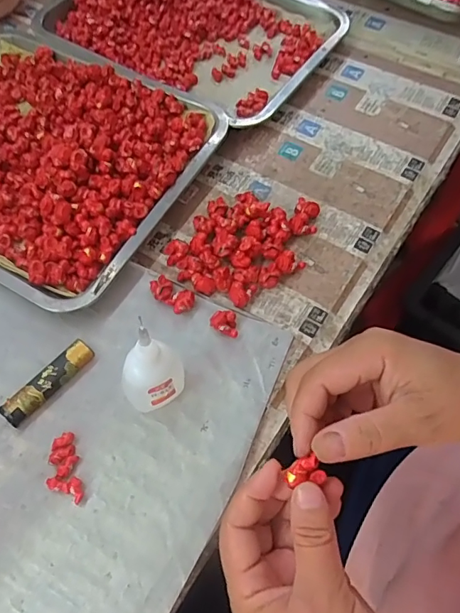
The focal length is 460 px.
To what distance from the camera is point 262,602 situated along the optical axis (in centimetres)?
23.4

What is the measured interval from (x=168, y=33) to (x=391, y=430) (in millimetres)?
496

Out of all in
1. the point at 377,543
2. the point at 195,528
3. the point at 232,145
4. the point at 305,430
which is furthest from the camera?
the point at 232,145

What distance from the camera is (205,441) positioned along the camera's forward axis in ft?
1.059

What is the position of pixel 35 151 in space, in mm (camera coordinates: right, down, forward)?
(-185, -144, 425)

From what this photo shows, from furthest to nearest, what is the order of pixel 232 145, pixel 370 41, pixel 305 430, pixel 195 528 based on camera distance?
1. pixel 370 41
2. pixel 232 145
3. pixel 195 528
4. pixel 305 430

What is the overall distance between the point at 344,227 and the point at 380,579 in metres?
0.291

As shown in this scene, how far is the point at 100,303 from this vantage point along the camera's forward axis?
1.243ft

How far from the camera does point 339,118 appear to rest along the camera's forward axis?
496 mm

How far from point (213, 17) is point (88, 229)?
321 mm

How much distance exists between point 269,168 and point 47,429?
312 mm

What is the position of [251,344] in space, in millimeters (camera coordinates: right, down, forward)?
(15, 31, 365)

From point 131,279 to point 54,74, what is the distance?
0.259 metres

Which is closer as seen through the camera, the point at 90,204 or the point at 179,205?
the point at 90,204

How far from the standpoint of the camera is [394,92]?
0.519 m

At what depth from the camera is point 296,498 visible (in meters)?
0.247

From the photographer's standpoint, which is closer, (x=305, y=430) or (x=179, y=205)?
(x=305, y=430)

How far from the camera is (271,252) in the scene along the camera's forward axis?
398mm

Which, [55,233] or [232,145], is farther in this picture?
[232,145]

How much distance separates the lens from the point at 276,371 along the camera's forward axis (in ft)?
1.165

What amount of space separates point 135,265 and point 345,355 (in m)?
0.205

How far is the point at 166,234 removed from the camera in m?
0.417

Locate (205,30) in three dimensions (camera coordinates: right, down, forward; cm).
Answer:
(-3.2, -30.4, 54.2)
